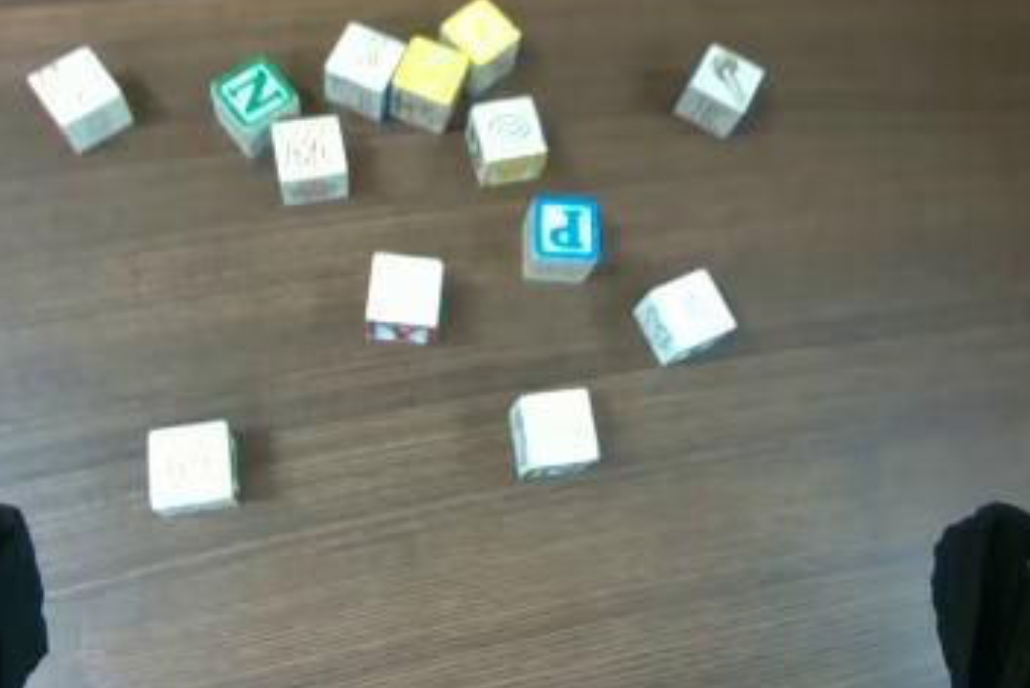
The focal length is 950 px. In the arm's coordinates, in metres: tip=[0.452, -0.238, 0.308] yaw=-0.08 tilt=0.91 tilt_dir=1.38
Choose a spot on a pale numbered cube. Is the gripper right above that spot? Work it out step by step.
Pale numbered cube: at (683, 314)
Where the gripper would land: (387, 639)
Gap right in the picture ≈ 0.122 m
Gap up in the picture ≈ 0.132 m
Picture right, in the arm's axes = (cos(yaw), sin(yaw)) = (cos(-0.08), sin(-0.08)) = (0.997, -0.080)
Picture up, in the arm's axes = (-sin(yaw), cos(yaw)) = (0.080, 0.997)
Move = gap right · picture right + gap up · picture up = 0.122 · (0.997, -0.080) + 0.132 · (0.080, 0.997) = (0.132, 0.122) m
New position = tip + move = (0.452, -0.238) + (0.132, 0.122) = (0.584, -0.116) m
Distance to move = √(0.132² + 0.122²) = 0.180 m
Lined up (within 0.02 m)? 0.180 ≥ 0.02, so no
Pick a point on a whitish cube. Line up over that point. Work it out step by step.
Whitish cube: at (551, 417)
Where the gripper would land: (387, 639)
Gap right in the picture ≈ 0.062 m
Gap up in the picture ≈ 0.084 m
Picture right, in the arm's axes = (cos(yaw), sin(yaw)) = (cos(-0.08), sin(-0.08)) = (0.997, -0.080)
Picture up, in the arm's axes = (-sin(yaw), cos(yaw)) = (0.080, 0.997)
Move = gap right · picture right + gap up · picture up = 0.062 · (0.997, -0.080) + 0.084 · (0.080, 0.997) = (0.069, 0.079) m
New position = tip + move = (0.452, -0.238) + (0.069, 0.079) = (0.521, -0.159) m
Distance to move = √(0.069² + 0.079²) = 0.105 m
Lined up before the move (within 0.02 m)? 0.105 ≥ 0.02, so no
